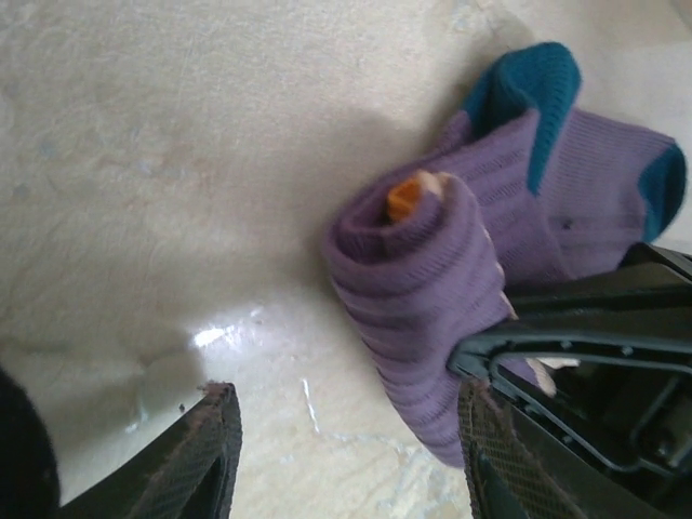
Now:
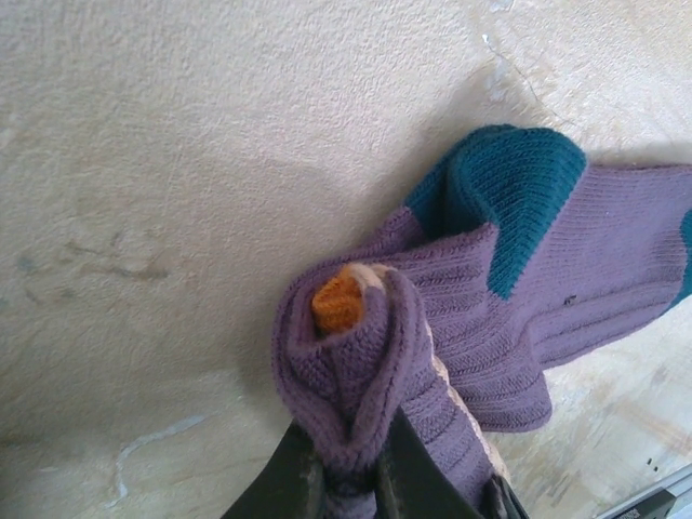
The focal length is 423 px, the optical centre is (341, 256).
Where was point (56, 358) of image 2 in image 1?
[77, 256]
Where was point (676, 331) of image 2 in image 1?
hidden
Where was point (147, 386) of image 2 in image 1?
[165, 294]
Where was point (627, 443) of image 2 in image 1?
hidden
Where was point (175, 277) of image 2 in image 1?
[189, 176]
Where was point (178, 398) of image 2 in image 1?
[195, 309]
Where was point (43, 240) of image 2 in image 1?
[64, 125]
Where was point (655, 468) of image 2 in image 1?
hidden
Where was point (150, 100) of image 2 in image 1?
out of view
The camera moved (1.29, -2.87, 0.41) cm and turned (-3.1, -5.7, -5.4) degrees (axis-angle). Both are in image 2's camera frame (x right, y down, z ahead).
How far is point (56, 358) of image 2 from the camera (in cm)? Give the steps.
Match in image 1: (77, 256)
Lens distortion: small
Without the rotation = (77, 256) rotated by (3.1, 5.7, 5.4) degrees = (134, 212)
Parallax in y = 212 - 358 = -146 px
Pixels from centre = 212 - 256 = -44 px
Depth = (focal length · move down - pixels from centre · move ahead) / parallax = (423 · (-2.87) - (-44) · 0.41) / (-146) = (-1214.01 - (-18.04)) / (-146) = -1195.97 / (-146) = 8.2 cm
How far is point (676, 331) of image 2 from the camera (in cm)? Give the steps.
Match in image 1: hidden, so can't triangulate
Estimated depth ≈ 25.1 cm
